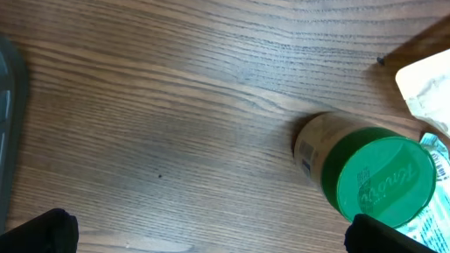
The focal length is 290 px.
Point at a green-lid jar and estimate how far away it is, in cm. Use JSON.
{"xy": [370, 168], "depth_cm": 17.7}
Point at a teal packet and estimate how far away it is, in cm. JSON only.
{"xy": [440, 227], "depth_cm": 24.9}
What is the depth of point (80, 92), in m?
0.240
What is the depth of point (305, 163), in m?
0.228
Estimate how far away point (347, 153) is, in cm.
17.9
